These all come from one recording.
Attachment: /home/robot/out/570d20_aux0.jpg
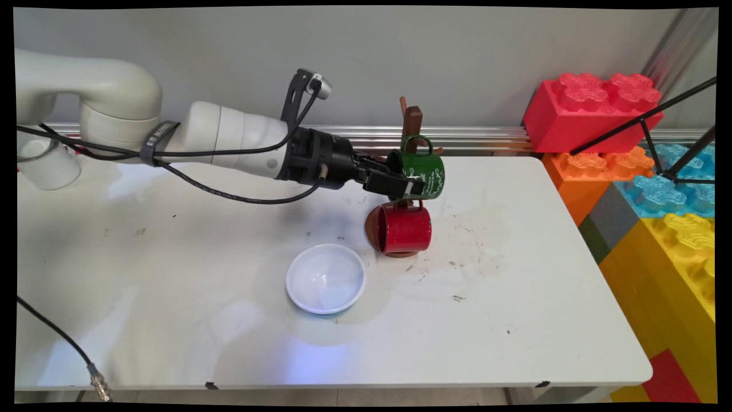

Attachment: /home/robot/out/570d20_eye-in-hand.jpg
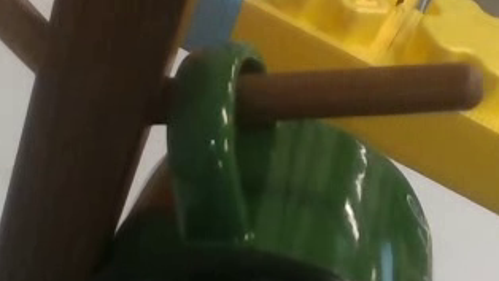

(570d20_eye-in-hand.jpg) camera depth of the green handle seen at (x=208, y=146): 6 inches
